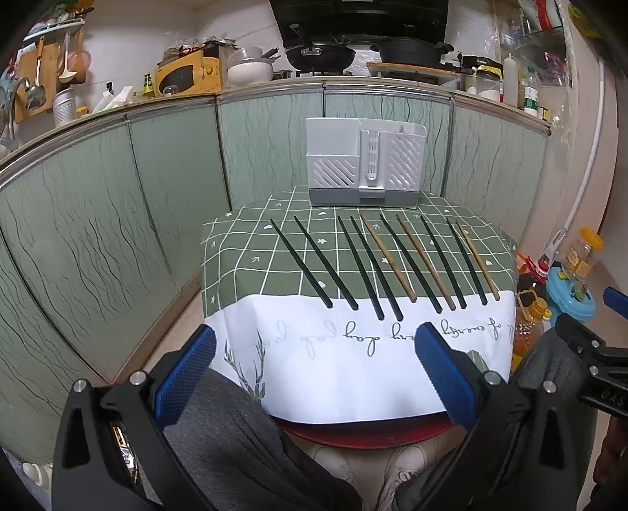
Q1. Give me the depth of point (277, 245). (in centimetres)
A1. 38.0 centimetres

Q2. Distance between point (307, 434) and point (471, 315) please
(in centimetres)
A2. 26.4 centimetres

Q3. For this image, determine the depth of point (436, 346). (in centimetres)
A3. 8.6 centimetres

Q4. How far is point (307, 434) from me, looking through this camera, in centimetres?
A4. 26.4 centimetres

